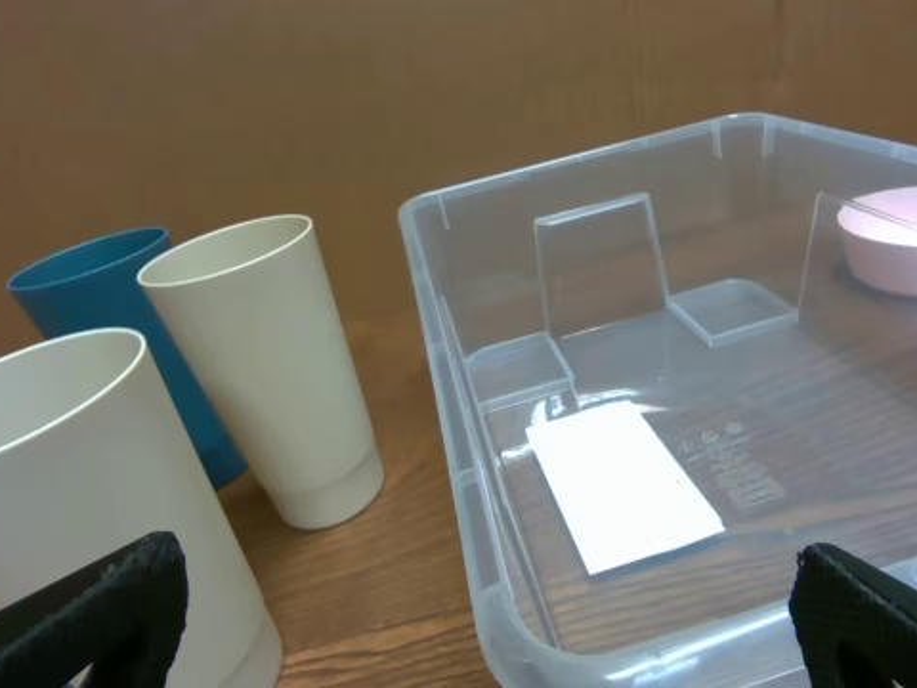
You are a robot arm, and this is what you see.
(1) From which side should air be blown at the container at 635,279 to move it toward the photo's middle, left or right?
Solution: right
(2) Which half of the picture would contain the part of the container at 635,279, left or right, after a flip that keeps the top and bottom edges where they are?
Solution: left
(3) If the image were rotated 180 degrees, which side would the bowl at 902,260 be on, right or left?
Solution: left
